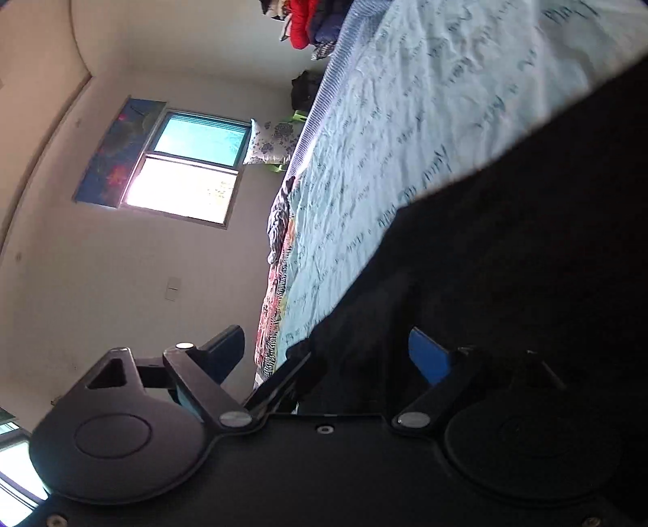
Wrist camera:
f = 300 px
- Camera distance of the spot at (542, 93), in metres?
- 0.114 metres or so.
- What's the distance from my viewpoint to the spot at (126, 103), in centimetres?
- Looks like 234.8 centimetres.
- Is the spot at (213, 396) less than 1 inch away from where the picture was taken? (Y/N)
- N
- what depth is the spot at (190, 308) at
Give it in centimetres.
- That's 220.6 centimetres.
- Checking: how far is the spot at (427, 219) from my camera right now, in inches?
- 8.1 inches, roughly.
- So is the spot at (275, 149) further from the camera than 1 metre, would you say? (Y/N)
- Y
